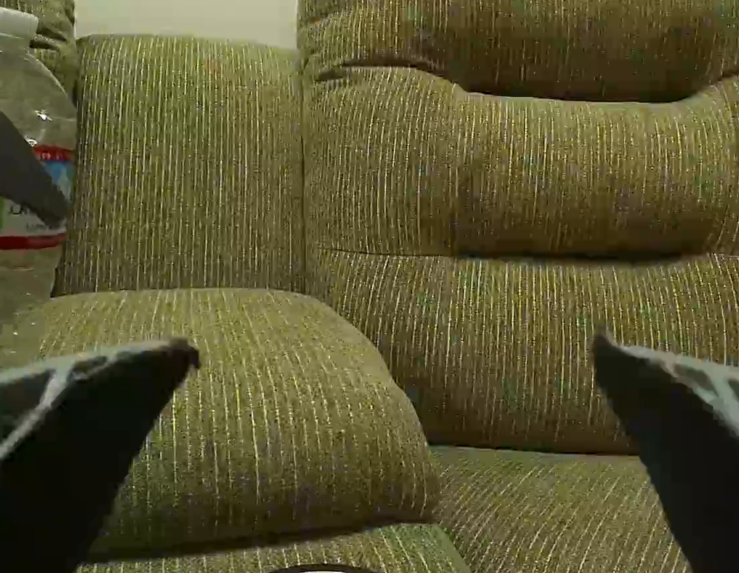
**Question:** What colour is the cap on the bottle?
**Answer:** White

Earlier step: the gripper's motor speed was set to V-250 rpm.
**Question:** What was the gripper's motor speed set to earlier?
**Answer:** V-250 rpm

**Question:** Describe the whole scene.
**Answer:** The view is of a couch covered in striped greenish-brown fabric, with a padded section on the left beside a tufted seat back. A clear plastic bottle with a label stands at the left edge. Dark gripper fingers reach in from both sides, and nothing is held between the two in front.

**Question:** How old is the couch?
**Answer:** Can't tell from the photo.

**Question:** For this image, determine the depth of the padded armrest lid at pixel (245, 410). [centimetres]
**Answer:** 40.7

